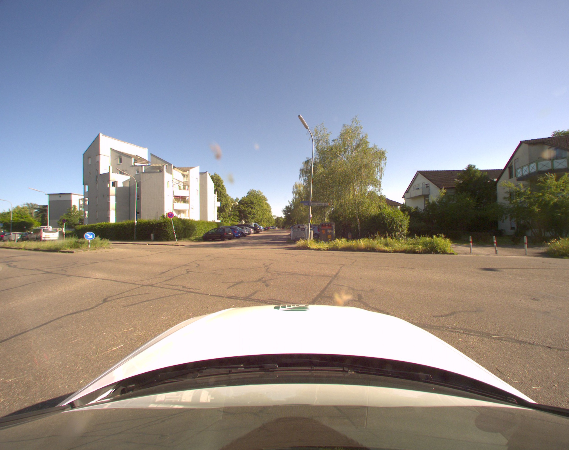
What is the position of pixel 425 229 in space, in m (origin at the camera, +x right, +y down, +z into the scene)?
(14.81, 0.59, 23.03)

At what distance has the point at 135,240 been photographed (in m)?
27.9

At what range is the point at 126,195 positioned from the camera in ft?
138

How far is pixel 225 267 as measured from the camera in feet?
26.9

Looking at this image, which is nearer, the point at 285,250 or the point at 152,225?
the point at 285,250

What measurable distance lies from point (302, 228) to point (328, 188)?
9.60m

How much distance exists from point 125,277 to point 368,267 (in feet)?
27.3

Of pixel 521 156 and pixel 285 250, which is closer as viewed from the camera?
pixel 285 250

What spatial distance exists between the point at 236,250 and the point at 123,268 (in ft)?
23.4

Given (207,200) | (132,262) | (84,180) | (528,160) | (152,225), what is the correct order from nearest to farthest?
(132,262) < (528,160) < (152,225) < (84,180) < (207,200)

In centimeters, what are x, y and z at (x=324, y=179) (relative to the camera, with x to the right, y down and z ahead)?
(372, -458, 2223)

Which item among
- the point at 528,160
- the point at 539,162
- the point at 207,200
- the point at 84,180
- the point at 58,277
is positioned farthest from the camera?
the point at 207,200

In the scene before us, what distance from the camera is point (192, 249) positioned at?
16.5 metres

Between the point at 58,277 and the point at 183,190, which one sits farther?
the point at 183,190

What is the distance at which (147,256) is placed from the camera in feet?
40.6

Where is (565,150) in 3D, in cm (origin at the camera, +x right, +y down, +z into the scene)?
(2279, -597, 1751)

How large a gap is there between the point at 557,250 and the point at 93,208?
60.2 m

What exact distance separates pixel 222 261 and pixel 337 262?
17.0 ft

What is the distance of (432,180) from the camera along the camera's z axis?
1323 inches

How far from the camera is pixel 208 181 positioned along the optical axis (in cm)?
5745

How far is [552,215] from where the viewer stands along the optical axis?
1588 centimetres

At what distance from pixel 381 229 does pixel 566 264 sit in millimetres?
10270

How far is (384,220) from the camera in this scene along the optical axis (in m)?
17.4
